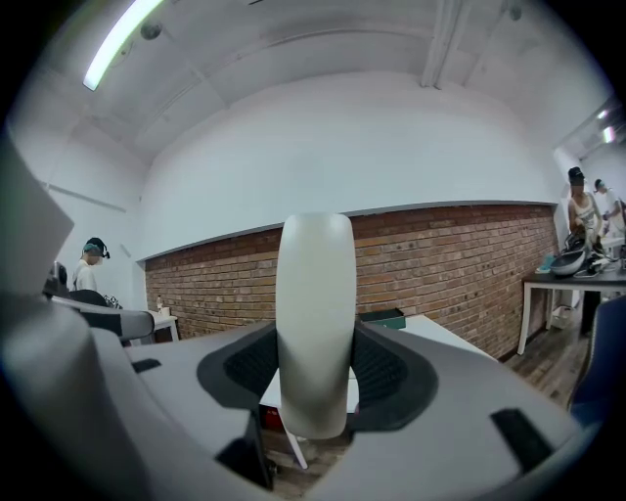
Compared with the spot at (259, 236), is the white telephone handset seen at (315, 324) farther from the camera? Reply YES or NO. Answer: NO
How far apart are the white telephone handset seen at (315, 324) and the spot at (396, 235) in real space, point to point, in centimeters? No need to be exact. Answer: 97 centimeters
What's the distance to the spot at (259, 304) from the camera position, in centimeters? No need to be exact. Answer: 100 centimeters
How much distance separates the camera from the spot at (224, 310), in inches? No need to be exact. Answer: 42 inches
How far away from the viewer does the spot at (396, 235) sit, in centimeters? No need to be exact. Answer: 89 centimeters
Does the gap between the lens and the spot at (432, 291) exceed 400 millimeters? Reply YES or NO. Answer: YES
